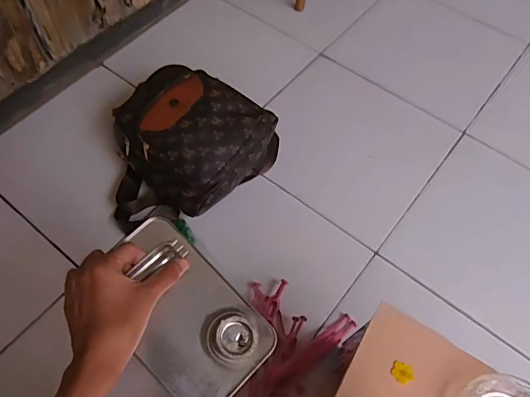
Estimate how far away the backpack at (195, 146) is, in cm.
86.2
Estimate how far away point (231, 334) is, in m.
0.380
